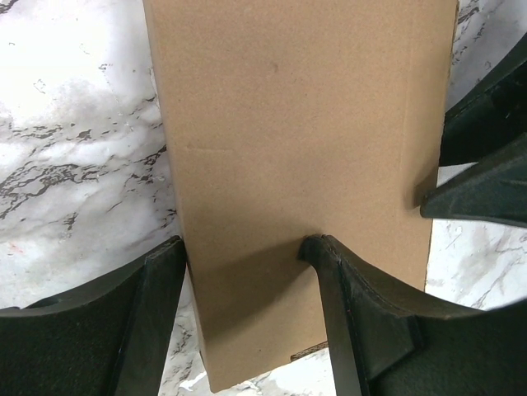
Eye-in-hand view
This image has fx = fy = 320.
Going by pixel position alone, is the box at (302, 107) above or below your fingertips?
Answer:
above
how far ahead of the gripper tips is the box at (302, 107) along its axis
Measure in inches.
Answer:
1.1
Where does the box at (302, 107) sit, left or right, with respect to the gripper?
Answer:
right
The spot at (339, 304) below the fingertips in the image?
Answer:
yes
